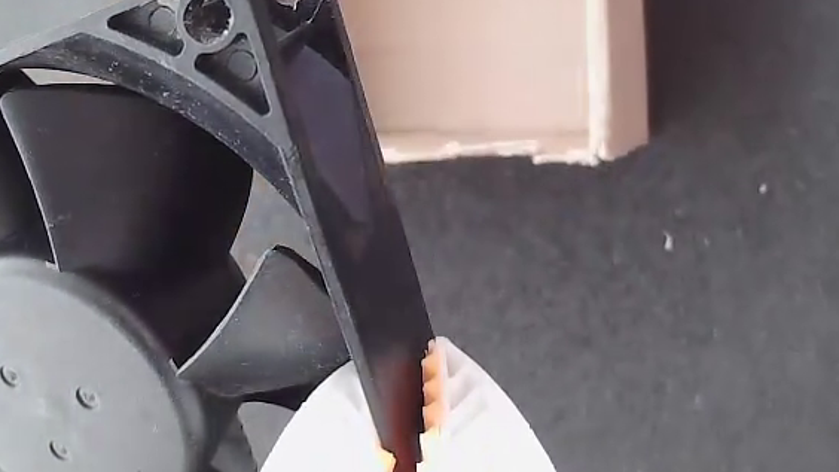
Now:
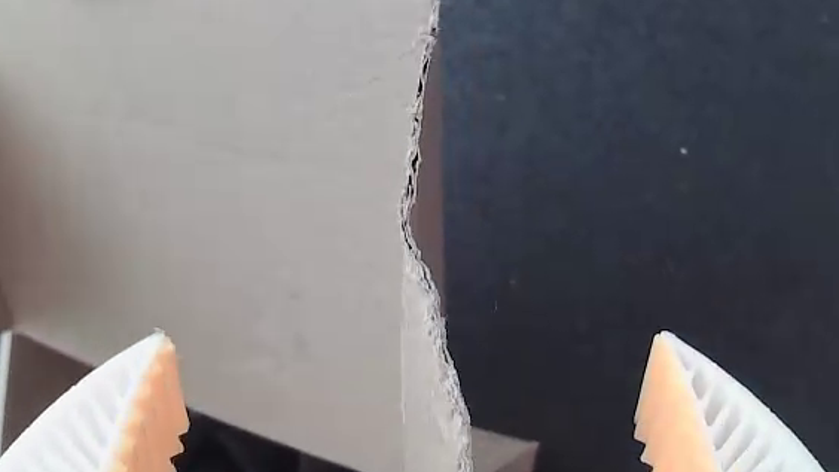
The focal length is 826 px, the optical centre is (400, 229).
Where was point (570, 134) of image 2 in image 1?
out of view
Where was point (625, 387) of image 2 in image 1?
out of view
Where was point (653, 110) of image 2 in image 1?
out of view
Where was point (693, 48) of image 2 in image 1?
out of view
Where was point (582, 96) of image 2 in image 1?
out of view
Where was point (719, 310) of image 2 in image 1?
out of view
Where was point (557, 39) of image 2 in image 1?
out of view
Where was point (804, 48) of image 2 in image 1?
out of view
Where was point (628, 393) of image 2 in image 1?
out of view
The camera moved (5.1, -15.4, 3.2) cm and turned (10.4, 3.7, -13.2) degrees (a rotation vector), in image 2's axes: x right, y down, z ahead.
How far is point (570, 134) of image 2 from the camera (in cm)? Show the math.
Same point in image 1: out of view, so can't triangulate
Estimated depth ≈ 28.6 cm
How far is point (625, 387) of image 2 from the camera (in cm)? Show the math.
Same point in image 1: out of view, so can't triangulate
Estimated depth ≈ 26.9 cm
